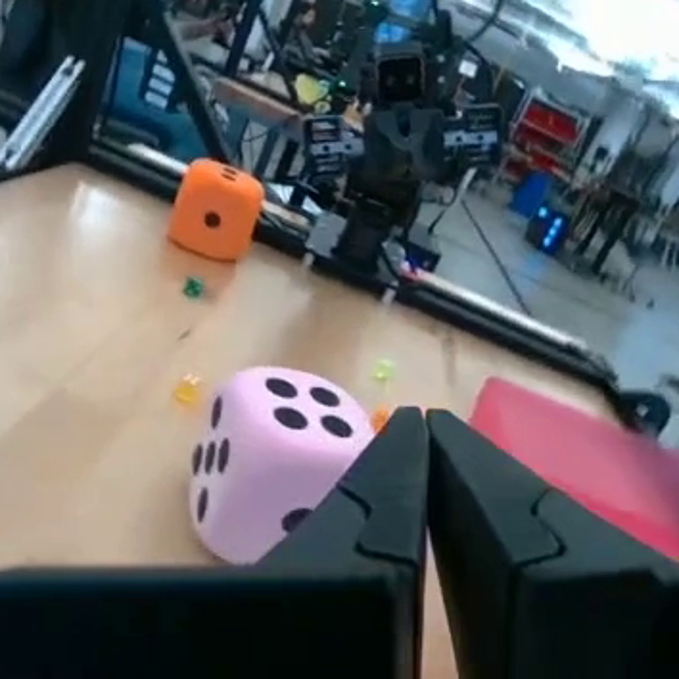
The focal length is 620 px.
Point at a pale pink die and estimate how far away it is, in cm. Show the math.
Pixel: (290, 432)
Edges: (196, 524), (329, 382)
Size in the image = sqrt((329 - 196)^2 + (524 - 382)^2) = 195 px
Physical size ≈ 9.9 cm
Distance from the camera = focal length * physical size / size in the image = 620 * 9.9 / 195 = 31.5 cm
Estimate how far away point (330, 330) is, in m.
0.619
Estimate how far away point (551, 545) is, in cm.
6.1
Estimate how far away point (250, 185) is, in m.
0.636
